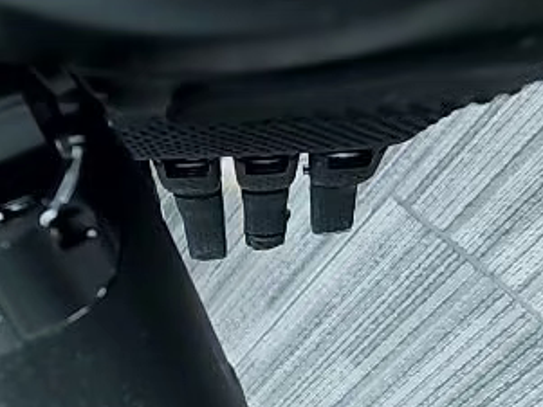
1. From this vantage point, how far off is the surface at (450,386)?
22.5in
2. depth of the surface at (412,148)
24.4in
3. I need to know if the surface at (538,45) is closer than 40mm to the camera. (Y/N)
N
